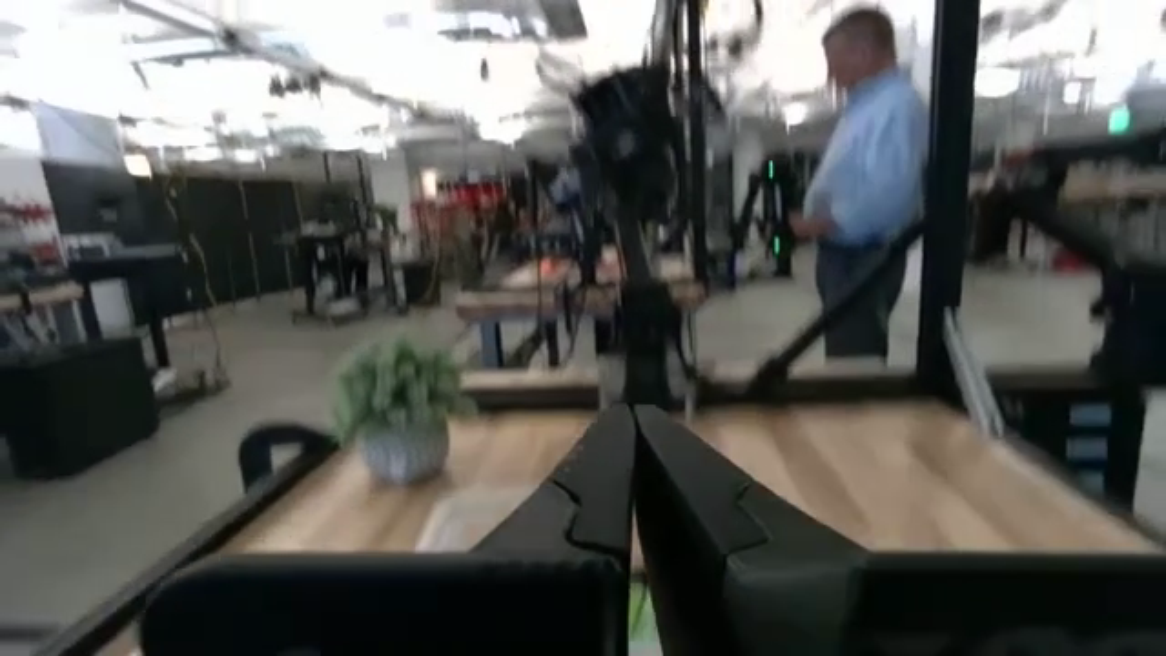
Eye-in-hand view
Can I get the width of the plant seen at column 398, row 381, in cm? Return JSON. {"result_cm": 12.4}
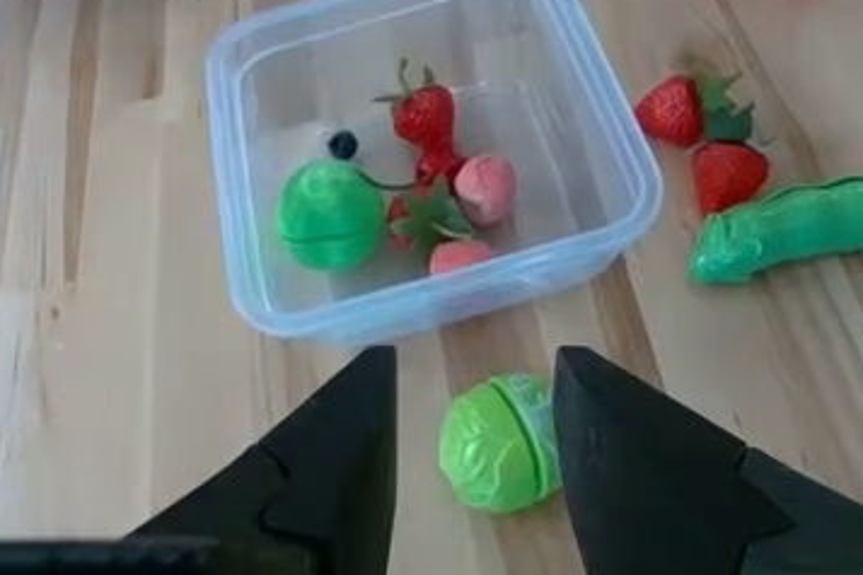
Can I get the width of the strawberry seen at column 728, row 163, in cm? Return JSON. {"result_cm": 3.1}
